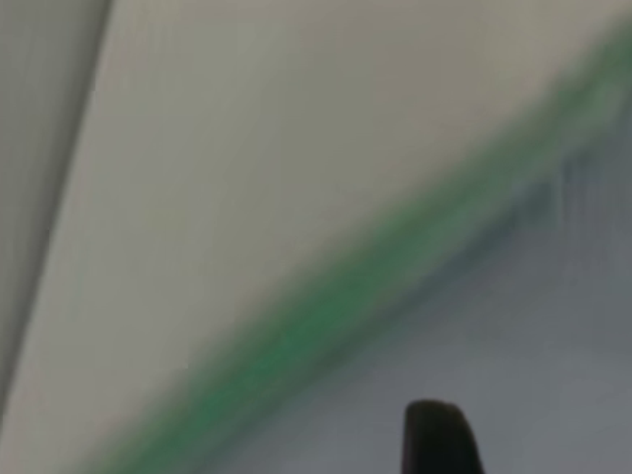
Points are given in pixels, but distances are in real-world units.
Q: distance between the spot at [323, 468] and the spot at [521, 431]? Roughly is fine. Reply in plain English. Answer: Straight line: 83 mm.
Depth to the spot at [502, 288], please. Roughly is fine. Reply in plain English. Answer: That's 376 mm.
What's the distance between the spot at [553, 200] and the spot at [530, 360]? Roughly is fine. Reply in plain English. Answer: Looks like 72 mm.
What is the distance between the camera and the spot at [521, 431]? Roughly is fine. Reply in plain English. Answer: About 352 mm from the camera.
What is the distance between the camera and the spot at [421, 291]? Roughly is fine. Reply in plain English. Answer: I'd say 391 mm.
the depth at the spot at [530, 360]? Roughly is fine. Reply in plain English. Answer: That's 360 mm.
